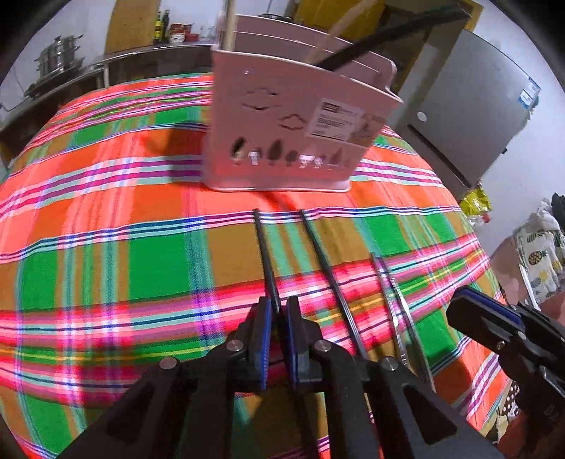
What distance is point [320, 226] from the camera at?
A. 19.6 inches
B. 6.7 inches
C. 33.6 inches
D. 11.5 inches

B.

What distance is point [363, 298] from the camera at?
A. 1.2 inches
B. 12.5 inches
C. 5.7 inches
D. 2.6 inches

C.

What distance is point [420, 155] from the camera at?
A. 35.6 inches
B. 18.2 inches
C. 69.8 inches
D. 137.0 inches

A.

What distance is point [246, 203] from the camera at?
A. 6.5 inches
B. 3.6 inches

A.

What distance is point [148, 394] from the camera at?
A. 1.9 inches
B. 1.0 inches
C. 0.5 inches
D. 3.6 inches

A.

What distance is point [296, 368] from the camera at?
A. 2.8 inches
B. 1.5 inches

A.

